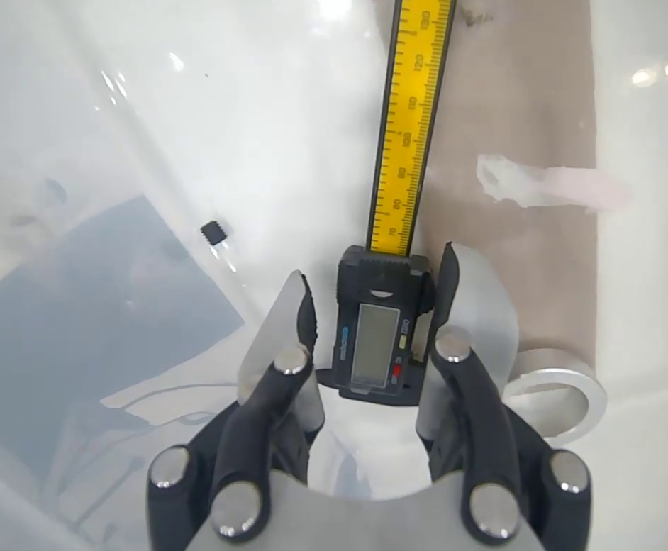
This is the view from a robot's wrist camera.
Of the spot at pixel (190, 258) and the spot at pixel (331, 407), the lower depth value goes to the spot at pixel (190, 258).
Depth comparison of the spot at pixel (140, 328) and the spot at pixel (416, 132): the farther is the spot at pixel (140, 328).
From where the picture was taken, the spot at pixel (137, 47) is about 110 mm away.
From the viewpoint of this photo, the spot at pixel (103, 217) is 141 mm away.
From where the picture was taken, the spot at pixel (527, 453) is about 66 mm away.
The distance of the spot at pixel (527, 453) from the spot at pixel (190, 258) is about 133 mm.
